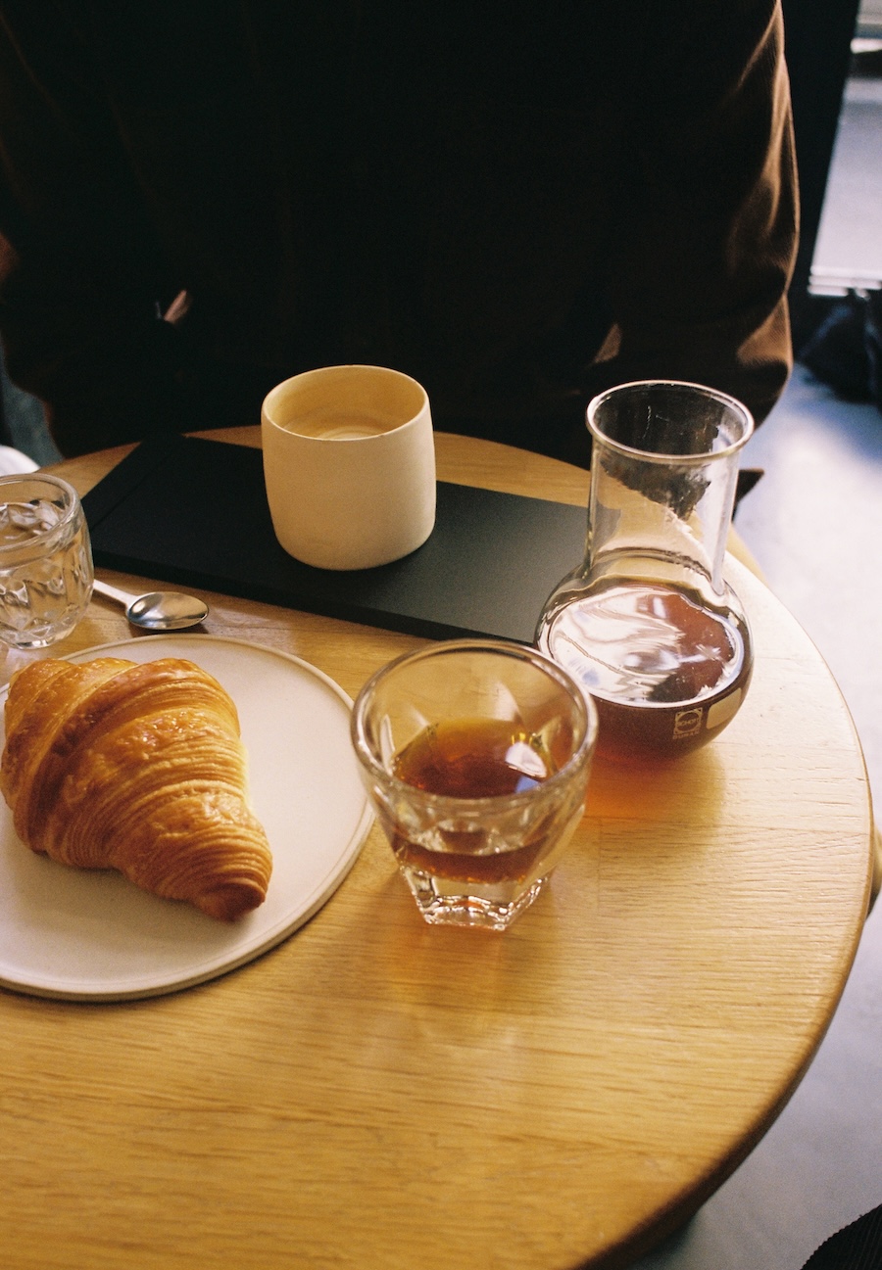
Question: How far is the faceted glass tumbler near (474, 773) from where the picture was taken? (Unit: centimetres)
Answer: 50.1 cm

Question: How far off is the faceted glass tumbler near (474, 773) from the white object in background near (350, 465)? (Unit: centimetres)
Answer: 15.8 cm

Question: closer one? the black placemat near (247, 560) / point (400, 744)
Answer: point (400, 744)

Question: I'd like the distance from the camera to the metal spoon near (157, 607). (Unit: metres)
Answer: 0.621 m

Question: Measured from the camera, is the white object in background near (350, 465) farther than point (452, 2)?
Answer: no

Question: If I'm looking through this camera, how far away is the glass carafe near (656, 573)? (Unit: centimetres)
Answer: 55.7 cm

